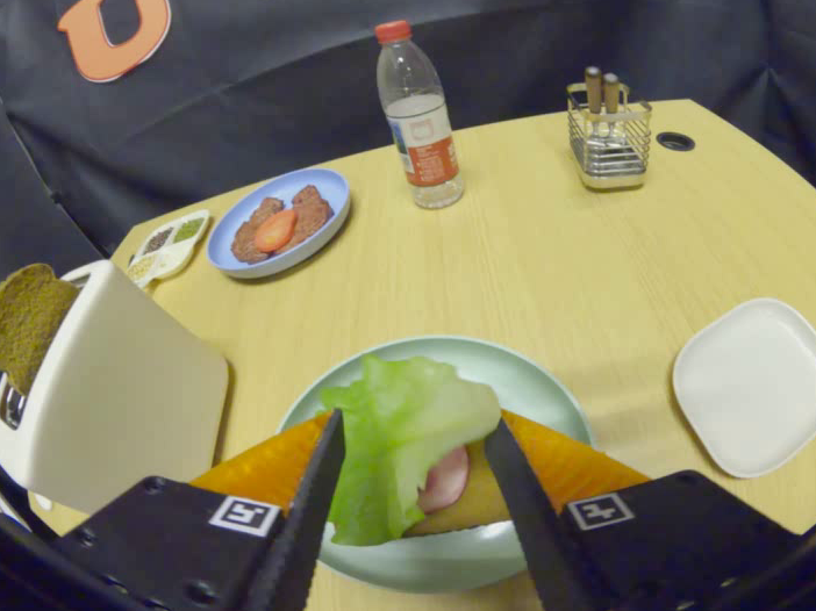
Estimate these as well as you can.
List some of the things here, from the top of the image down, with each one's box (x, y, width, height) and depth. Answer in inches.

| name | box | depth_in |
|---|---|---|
| clear plastic bottle | [375, 21, 89, 187] | 13.0 |
| metal wire basket | [566, 82, 85, 107] | 14.3 |
| blue plate | [206, 167, 144, 112] | 19.7 |
| cooked meat patty | [278, 185, 56, 68] | 18.2 |
| cooked meat patty | [231, 197, 54, 67] | 17.6 |
| white divided dish | [127, 209, 83, 77] | 19.2 |
| bread slice | [192, 411, 457, 126] | 3.5 |
| pink sausage slice | [417, 446, 53, 69] | 6.9 |

